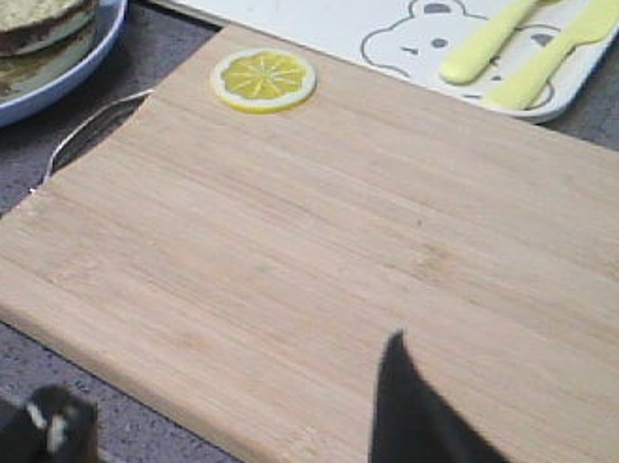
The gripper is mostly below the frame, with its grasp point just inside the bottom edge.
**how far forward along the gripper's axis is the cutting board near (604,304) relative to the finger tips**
0.252 m.

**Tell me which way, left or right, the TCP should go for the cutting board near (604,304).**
Right.

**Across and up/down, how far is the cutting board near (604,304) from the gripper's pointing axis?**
Right: 0.161 m, down: 0.109 m.

